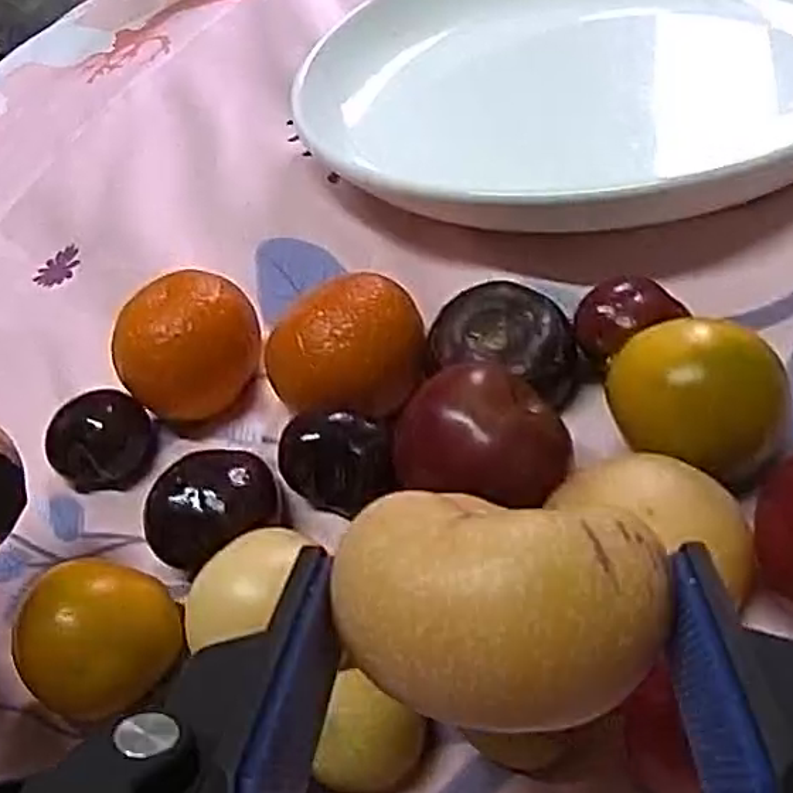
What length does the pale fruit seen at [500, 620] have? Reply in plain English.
Probably 4.2 centimeters.
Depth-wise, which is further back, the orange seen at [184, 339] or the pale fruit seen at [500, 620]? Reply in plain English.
It's the orange.
